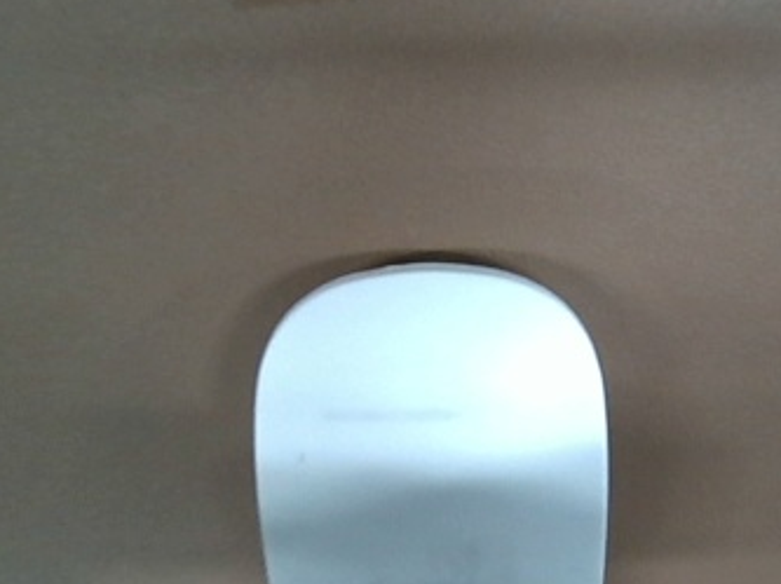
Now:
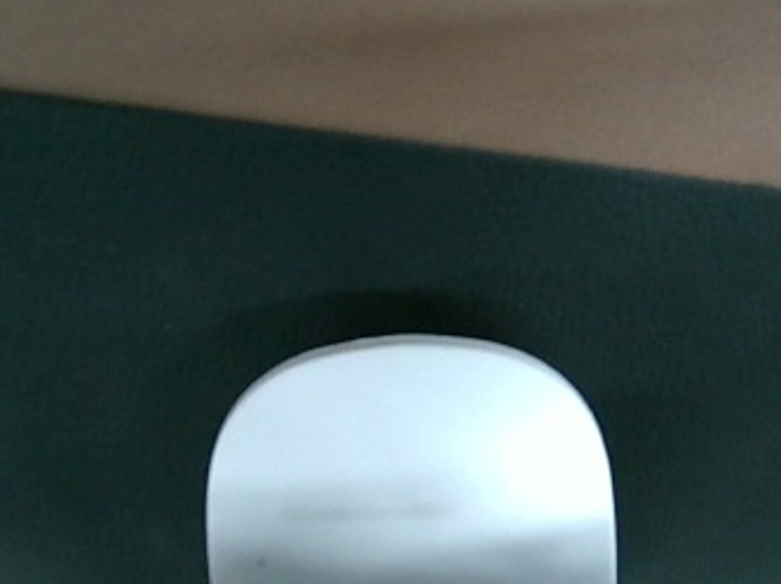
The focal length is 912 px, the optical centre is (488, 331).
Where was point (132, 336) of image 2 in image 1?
out of view
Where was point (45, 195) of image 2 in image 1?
out of view
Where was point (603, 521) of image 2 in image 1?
moved
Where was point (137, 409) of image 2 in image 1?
out of view
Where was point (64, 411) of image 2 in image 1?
out of view
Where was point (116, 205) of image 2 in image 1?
out of view
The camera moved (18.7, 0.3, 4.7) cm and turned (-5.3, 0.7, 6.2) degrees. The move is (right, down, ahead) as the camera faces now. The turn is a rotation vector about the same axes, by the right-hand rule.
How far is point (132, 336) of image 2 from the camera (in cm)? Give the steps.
Same point in image 1: out of view, so can't triangulate
Estimated depth ≈ 14.1 cm
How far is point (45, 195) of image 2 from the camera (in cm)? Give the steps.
Same point in image 1: out of view, so can't triangulate
Estimated depth ≈ 12.7 cm
